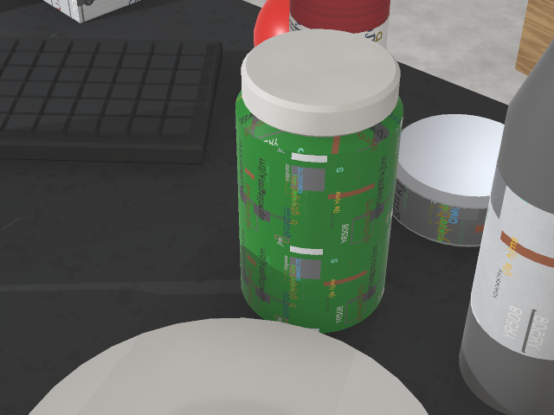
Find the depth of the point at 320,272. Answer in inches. Its depth is about 15.9 inches.
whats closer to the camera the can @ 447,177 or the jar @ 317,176 Going with the jar.
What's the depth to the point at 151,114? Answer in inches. Estimated at 21.8 inches.
